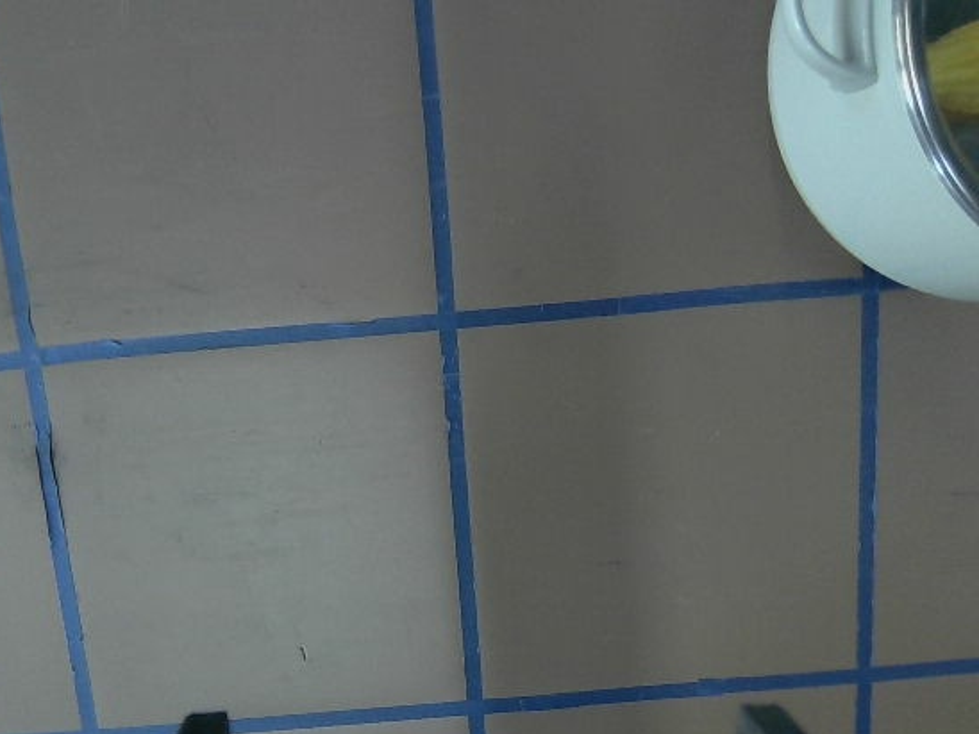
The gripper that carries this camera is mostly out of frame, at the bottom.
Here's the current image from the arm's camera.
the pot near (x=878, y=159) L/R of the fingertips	right
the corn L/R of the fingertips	right
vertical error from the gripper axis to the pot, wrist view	15.4 centimetres up
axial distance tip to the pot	21.3 centimetres
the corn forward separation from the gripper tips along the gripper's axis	23.6 centimetres
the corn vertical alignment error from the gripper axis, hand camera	20.6 centimetres up
